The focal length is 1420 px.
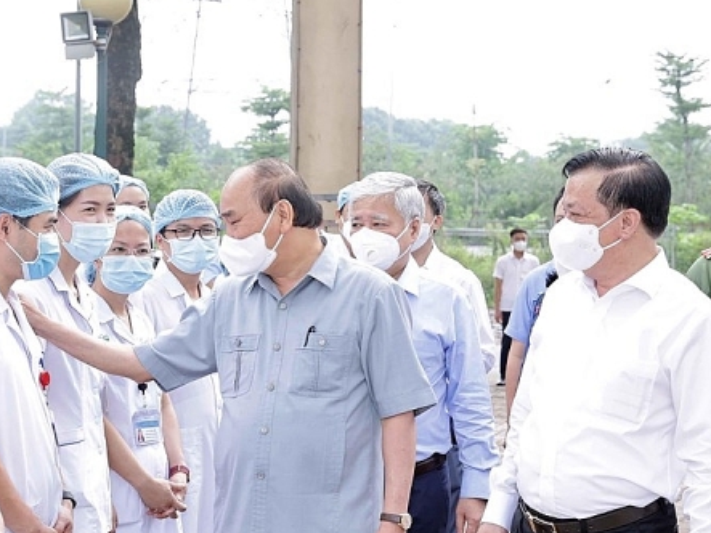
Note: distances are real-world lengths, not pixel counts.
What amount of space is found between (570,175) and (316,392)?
0.95 m

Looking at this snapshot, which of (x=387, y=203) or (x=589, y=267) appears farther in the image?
(x=387, y=203)

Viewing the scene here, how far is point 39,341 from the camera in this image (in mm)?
4264

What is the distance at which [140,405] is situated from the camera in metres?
5.15

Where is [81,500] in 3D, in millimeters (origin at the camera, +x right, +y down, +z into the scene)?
(-841, 715, 4354)

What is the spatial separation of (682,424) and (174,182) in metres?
19.5

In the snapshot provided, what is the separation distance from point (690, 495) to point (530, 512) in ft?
1.51

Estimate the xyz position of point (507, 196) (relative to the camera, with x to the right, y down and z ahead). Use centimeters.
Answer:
(249, -114, 2325)

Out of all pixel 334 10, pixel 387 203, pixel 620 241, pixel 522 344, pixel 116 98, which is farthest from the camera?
pixel 116 98

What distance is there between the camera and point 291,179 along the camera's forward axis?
4217 millimetres

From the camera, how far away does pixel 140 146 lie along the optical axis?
2704cm

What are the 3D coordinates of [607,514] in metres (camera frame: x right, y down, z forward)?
(0.66, 0.65, 3.77)

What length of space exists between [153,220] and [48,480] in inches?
81.3

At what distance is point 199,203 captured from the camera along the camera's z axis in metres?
6.11

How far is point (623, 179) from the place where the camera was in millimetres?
3947

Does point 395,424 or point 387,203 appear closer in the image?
point 395,424

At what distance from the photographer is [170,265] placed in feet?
19.9

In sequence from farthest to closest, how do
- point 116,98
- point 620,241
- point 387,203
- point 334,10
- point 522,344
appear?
point 116,98 > point 334,10 > point 522,344 > point 387,203 > point 620,241

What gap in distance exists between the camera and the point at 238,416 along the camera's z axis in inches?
163

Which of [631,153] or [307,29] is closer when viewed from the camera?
[631,153]

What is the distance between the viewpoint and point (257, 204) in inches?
163

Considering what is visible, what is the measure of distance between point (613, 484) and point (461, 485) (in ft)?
5.76

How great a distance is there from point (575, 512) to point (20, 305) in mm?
1699
